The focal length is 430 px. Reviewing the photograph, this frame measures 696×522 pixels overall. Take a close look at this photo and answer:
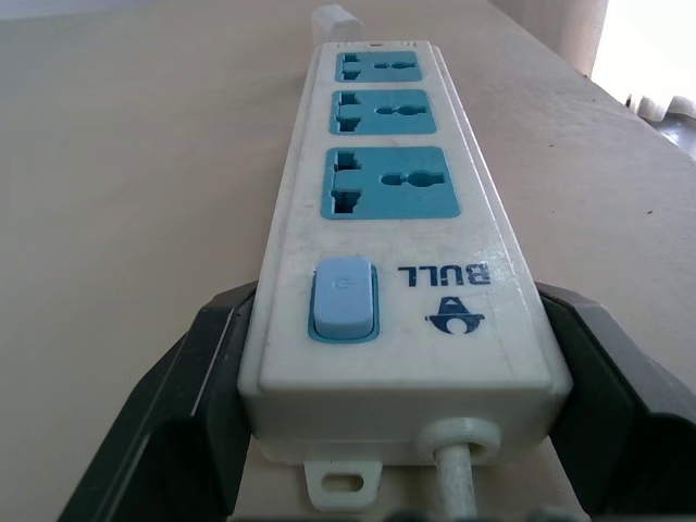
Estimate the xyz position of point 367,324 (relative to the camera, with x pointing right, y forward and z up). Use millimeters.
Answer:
(3, 75, -11)

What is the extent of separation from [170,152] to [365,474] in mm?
180

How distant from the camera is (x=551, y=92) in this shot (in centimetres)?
23.1

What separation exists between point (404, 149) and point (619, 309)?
0.074 meters

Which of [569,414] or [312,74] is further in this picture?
[312,74]

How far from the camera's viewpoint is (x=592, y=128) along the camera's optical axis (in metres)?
0.196

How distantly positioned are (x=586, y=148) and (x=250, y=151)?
0.150m

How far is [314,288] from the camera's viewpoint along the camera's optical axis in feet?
0.266

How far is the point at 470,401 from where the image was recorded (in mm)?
71

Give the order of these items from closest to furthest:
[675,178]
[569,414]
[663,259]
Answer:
[569,414]
[663,259]
[675,178]

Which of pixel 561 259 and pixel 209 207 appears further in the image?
pixel 209 207

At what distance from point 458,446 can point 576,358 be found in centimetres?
2.5

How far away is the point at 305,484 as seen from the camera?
3.55 inches

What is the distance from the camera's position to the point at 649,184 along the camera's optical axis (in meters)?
0.159

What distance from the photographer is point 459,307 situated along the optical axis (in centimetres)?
8.0

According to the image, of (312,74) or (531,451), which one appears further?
(312,74)

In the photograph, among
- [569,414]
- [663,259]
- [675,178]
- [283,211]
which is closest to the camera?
[569,414]

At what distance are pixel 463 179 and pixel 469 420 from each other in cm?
6.1

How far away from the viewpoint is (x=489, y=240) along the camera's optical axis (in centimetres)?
9.2

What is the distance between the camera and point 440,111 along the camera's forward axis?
13.9 cm

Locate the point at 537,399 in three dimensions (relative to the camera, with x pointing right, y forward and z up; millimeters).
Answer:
(31, 70, -23)

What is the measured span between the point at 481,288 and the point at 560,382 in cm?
2.2

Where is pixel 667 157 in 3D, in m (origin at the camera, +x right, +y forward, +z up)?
(0.129, 0.172, 0.043)
